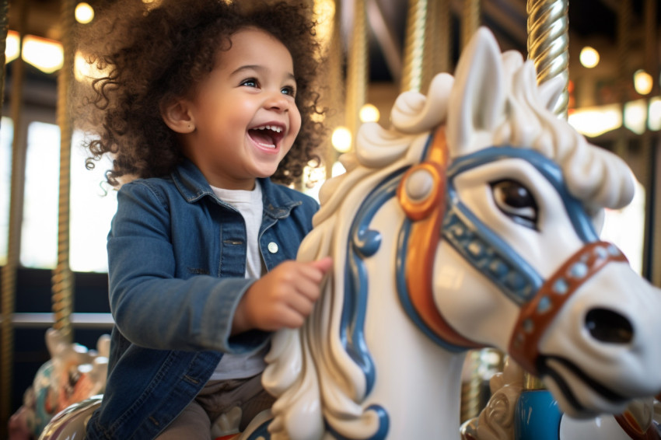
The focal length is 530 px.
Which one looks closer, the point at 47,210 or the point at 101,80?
the point at 101,80

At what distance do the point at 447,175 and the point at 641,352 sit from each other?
0.21m

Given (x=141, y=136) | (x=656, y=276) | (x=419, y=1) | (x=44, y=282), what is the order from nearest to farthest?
(x=141, y=136) < (x=419, y=1) < (x=656, y=276) < (x=44, y=282)

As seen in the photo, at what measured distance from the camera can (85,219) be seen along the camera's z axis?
394 centimetres

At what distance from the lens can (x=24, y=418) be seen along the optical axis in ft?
4.73

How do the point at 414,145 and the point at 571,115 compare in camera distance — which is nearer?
the point at 414,145

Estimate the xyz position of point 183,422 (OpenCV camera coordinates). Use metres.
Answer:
(-0.20, 0.27, 0.70)

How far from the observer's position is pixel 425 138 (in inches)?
20.6

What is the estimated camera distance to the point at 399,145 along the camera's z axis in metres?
0.54

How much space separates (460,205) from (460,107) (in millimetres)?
87

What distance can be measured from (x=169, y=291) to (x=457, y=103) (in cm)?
35

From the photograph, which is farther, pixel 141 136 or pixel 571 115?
pixel 571 115

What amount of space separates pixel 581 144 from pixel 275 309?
312mm

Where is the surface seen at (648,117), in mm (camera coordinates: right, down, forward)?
(1691, -544, 2820)

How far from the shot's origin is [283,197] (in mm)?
915

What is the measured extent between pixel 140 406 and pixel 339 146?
10.0 feet

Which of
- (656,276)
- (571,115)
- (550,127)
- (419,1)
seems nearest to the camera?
(550,127)

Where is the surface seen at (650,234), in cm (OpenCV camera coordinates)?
(294, 13, 486)

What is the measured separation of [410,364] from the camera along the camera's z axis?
507 millimetres

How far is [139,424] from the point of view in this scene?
2.34ft

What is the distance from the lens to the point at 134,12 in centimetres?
98

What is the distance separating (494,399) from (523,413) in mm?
61

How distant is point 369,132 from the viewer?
22.3 inches
